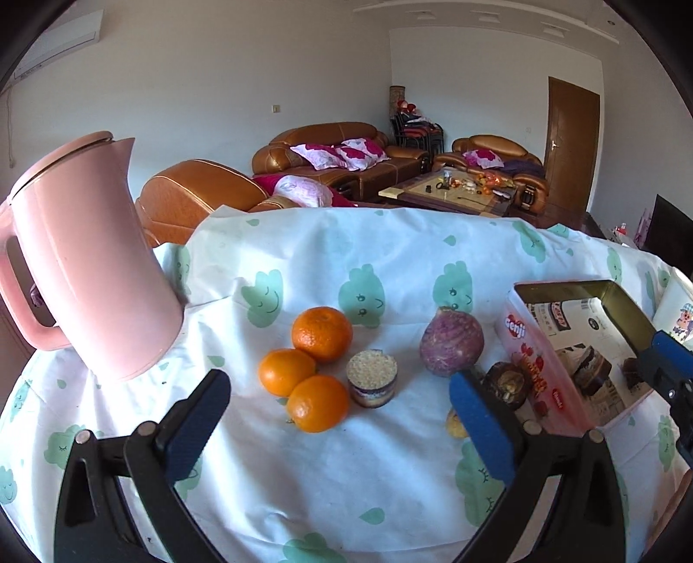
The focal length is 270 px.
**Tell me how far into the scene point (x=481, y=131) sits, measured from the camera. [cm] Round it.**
about 306 cm

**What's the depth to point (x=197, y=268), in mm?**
about 246 mm

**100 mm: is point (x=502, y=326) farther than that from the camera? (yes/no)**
yes

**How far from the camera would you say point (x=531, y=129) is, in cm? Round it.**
about 256 cm

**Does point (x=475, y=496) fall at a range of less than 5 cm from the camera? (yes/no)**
no

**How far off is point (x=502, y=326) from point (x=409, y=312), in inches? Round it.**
about 4 in

